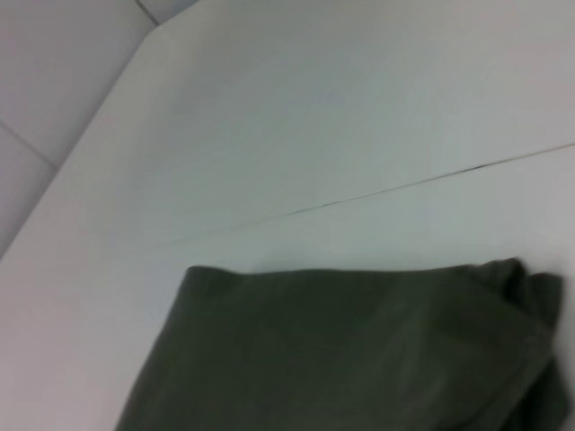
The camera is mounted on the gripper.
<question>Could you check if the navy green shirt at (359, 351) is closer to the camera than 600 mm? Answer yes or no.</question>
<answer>Yes</answer>
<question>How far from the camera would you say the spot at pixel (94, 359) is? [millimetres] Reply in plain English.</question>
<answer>Roughly 481 mm from the viewpoint.</answer>
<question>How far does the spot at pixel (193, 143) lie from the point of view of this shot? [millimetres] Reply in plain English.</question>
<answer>640 mm, roughly.</answer>
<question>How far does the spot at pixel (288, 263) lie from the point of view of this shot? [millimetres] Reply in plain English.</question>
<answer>Estimated at 400 mm.</answer>
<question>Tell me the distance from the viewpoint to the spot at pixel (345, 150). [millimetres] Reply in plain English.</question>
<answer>Depth: 446 mm.</answer>
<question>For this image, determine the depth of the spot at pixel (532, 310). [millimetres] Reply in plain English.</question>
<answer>I'd estimate 262 mm.</answer>
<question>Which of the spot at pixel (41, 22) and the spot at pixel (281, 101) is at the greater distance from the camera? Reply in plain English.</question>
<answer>I think the spot at pixel (41, 22).</answer>
